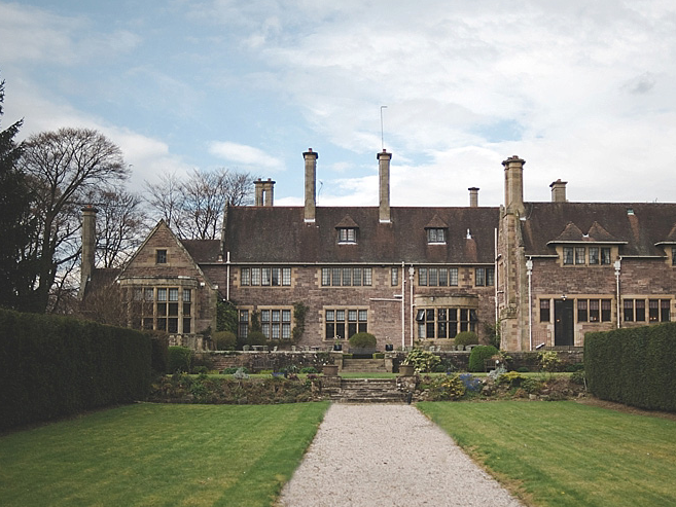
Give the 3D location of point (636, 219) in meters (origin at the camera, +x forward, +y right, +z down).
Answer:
(42.57, 16.02, -1.83)

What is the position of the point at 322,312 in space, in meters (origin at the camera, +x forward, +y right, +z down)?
(43.89, -0.83, 3.19)

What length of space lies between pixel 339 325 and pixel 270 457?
3100 cm

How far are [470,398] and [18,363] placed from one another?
1514cm

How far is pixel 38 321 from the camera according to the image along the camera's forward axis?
1727 cm

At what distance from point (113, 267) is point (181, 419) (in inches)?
1163

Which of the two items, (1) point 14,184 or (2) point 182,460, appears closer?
(2) point 182,460

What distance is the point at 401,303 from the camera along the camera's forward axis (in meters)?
43.9

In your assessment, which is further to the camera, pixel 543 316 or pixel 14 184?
pixel 543 316

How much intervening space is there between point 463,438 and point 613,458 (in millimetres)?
3832

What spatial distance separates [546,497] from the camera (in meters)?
9.43

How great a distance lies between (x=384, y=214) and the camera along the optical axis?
1837 inches

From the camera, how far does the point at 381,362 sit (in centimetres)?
3703

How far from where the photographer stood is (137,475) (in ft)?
35.4

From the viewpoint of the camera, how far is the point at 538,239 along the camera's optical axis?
134 feet

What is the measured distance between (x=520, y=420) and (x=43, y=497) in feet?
41.0

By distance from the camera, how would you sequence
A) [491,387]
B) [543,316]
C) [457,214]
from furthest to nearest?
[457,214]
[543,316]
[491,387]

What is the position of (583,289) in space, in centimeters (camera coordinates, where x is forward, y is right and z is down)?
(4023, 1246, 182)

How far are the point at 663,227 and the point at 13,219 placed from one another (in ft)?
104

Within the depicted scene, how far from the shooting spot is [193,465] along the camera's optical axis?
11895 millimetres

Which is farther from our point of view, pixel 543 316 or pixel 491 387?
pixel 543 316

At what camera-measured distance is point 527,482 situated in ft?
34.4

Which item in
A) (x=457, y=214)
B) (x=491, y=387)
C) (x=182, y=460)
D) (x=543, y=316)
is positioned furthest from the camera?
(x=457, y=214)
